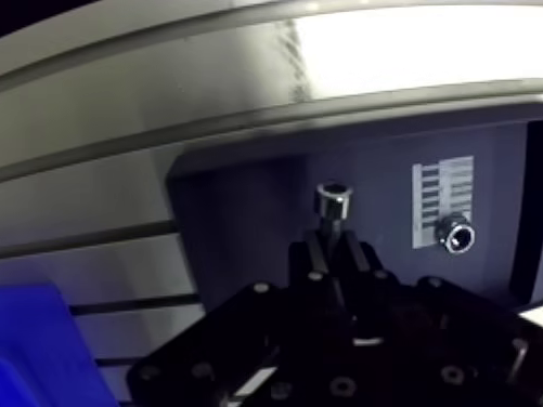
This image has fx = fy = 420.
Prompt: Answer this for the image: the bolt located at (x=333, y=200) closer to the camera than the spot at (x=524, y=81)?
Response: Yes

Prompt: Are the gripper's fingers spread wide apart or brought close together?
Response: Close together

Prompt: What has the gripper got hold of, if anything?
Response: A small shiny metal cylinder

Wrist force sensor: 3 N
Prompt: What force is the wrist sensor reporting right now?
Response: 3 N

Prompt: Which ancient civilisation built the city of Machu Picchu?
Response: The Inca

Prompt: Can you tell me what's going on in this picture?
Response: A black robot gripper holds a small shiny metal cylinder over a dark grey-blue tray, where a similar metal piece sits by a pale striped label.

